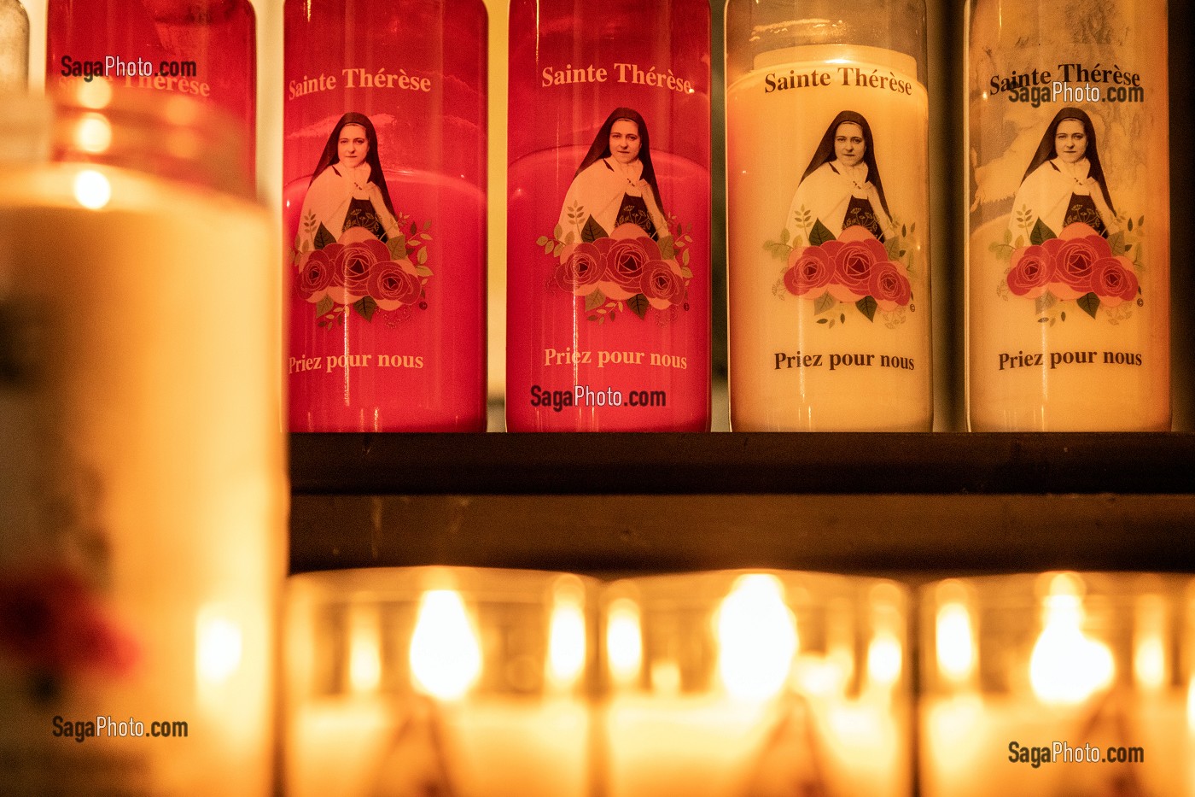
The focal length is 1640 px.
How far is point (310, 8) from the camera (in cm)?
35.9
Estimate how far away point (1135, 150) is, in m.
0.357
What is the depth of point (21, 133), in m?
0.264
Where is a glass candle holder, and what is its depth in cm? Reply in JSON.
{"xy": [755, 686], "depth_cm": 32.9}
